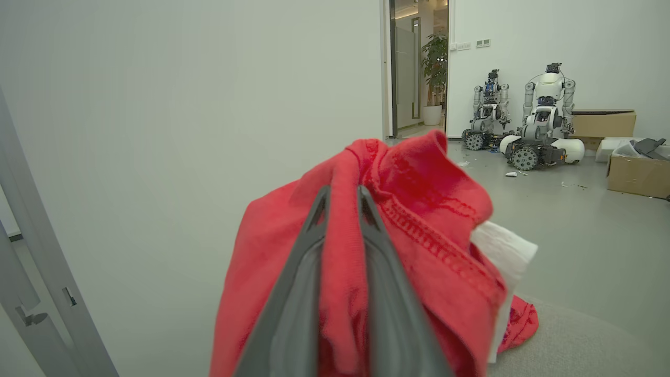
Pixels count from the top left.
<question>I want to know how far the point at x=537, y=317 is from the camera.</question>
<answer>41.3 centimeters</answer>
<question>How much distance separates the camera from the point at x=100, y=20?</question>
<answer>35.2 centimeters</answer>
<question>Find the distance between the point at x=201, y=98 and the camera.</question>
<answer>49.3 centimeters</answer>
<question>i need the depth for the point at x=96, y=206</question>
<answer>39.0 centimeters</answer>
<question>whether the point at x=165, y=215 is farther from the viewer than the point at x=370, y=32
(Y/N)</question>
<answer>N</answer>
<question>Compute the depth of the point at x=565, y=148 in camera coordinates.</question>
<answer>237.9 centimeters</answer>
